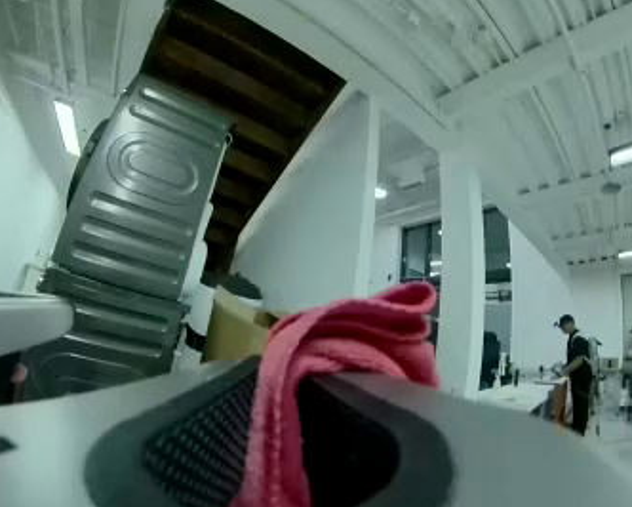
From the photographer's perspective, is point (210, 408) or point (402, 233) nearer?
point (210, 408)

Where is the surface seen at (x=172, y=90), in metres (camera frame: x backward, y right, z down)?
(-1.005, -0.600, -0.683)

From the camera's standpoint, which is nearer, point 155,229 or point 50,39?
point 155,229

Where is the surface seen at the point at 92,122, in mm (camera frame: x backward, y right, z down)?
(-2288, -2323, -1328)

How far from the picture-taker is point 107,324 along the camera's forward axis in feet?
2.709

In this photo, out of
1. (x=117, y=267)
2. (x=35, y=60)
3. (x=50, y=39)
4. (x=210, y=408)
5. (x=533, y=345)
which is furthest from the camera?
(x=533, y=345)

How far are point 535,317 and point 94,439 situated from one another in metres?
5.498

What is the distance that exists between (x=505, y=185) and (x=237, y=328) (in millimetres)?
3307

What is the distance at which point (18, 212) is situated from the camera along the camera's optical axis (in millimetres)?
2142

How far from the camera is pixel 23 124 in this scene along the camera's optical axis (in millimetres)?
1968

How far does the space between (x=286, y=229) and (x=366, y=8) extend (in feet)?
5.343

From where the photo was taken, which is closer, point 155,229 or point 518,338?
point 155,229

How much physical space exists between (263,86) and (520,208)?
3374mm

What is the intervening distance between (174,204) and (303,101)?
4.578ft

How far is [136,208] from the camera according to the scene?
0.911 meters

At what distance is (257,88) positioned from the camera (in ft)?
5.702

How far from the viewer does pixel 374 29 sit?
149.1 cm

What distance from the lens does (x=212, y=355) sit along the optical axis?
112.3cm

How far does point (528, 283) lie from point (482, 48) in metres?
4.092

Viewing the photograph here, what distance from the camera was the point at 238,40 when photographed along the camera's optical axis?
1.431m

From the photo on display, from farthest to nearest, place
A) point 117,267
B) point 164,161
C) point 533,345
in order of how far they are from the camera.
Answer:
point 533,345, point 164,161, point 117,267

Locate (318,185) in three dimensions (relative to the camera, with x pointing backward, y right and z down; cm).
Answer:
(-203.3, 2.4, -48.5)

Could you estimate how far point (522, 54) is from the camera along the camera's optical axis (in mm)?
1453
